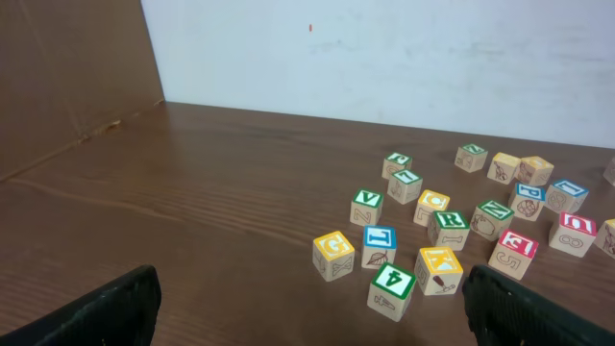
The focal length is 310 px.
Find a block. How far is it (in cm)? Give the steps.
Location: (391, 286)
Endpoints: (380, 312), (402, 269)
Apparent size = sqrt((402 - 380)**2 + (312 - 269)**2) = 48 px
Actual size ~ 4.1 cm
Distance from the camera = focal length * actual size / apparent size = 310 * 4.1 / 48 = 26.5 cm
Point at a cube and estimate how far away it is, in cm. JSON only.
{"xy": [511, 259], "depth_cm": 29.2}
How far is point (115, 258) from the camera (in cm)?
31.9
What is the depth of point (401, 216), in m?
0.38
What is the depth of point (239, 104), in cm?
67.7
